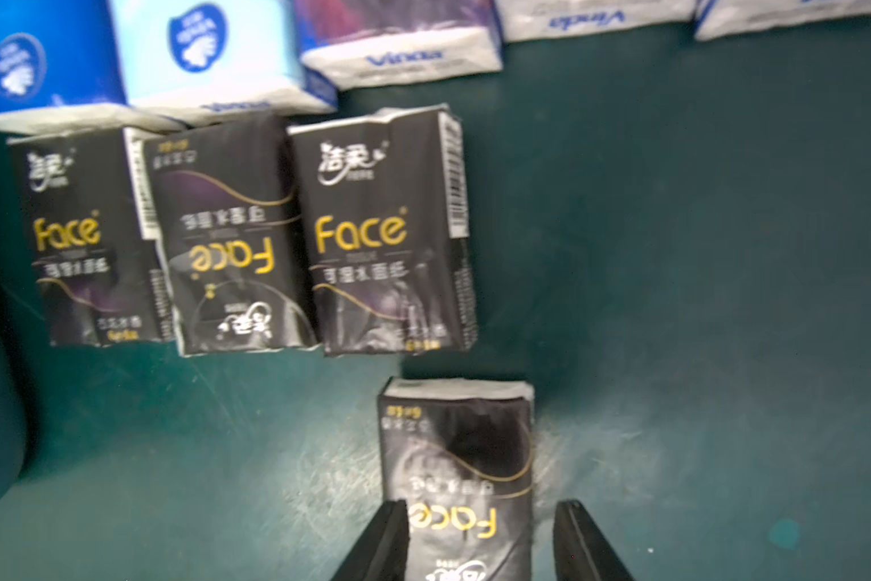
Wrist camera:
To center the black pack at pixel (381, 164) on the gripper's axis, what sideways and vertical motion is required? left: 23 millimetres, up: 75 millimetres
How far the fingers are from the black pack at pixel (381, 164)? 91 millimetres
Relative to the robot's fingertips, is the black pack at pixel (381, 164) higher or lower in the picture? higher
